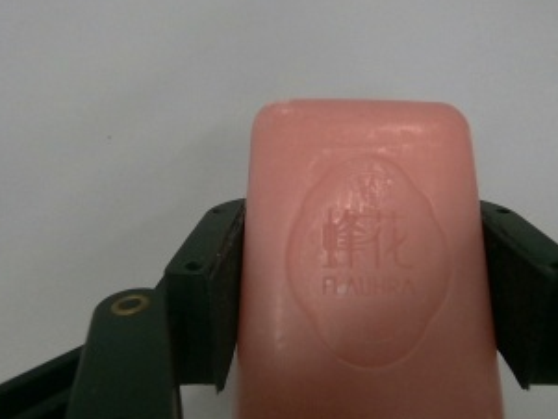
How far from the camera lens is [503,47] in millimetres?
145

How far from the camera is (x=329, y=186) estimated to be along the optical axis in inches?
3.21

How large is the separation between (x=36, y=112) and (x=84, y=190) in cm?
3.5

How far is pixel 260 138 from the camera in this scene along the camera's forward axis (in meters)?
0.088

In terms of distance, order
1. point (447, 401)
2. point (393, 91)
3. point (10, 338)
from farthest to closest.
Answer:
point (393, 91)
point (10, 338)
point (447, 401)

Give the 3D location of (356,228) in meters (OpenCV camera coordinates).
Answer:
(0.016, 0.004, 0.079)

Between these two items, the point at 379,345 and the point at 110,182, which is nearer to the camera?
the point at 379,345

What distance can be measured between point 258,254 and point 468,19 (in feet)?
0.437

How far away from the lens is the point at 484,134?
0.439 feet

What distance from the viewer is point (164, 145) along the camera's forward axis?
0.136m

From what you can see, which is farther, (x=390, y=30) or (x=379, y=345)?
(x=390, y=30)

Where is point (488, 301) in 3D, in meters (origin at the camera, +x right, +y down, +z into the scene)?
(0.042, 0.019, 0.078)

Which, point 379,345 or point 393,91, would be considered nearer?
point 379,345

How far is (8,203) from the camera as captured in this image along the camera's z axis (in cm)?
13.2

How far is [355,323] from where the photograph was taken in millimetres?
75

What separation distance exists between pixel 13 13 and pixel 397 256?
16.5 cm

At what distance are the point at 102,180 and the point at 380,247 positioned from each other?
3.75 inches

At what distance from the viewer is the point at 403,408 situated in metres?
0.071

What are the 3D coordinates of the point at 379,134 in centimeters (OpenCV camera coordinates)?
(2.1, -1.6, 8.4)

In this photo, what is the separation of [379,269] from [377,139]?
2.7 centimetres

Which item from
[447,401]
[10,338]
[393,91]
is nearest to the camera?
[447,401]

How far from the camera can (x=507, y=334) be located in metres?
0.075

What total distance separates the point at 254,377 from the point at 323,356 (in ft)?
0.044
